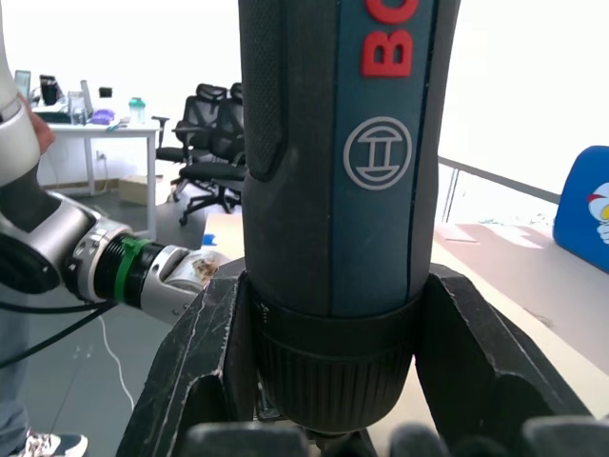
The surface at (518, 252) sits 0.636 m from the camera.
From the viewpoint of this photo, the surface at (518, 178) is 1.164 m away.
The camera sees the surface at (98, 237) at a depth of 0.281 m.
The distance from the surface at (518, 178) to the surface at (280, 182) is 1.297 m.
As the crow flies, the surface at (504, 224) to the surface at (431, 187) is 0.837 m.
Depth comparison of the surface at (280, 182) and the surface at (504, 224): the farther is the surface at (504, 224).
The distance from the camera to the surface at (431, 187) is 0.067 m.
